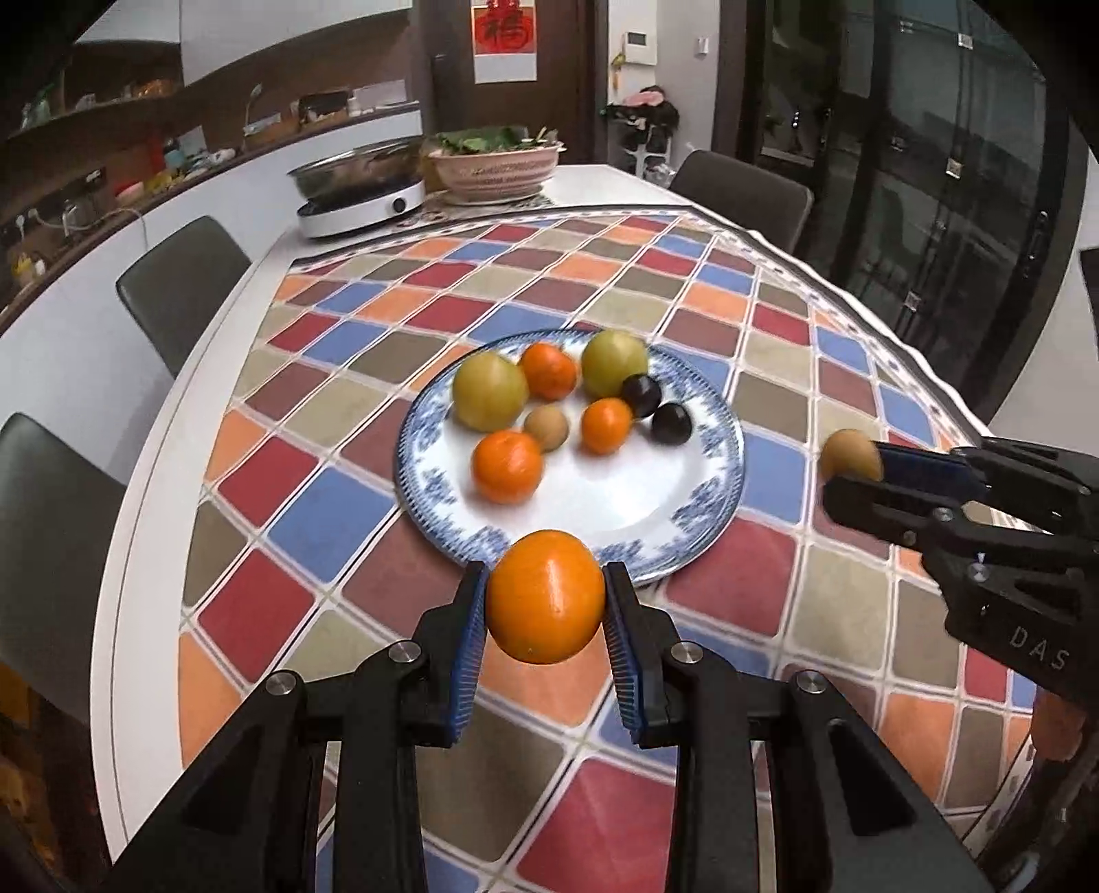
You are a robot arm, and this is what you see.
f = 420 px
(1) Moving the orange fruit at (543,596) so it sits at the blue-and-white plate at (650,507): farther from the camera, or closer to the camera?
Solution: Farther.
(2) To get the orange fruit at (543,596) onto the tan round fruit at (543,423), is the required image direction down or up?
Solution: Up.
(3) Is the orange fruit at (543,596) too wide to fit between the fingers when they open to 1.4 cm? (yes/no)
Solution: Yes.
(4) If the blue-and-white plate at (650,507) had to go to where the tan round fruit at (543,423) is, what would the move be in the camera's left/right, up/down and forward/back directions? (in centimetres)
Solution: Left 6.0 cm; up 4.8 cm; forward 1.6 cm.
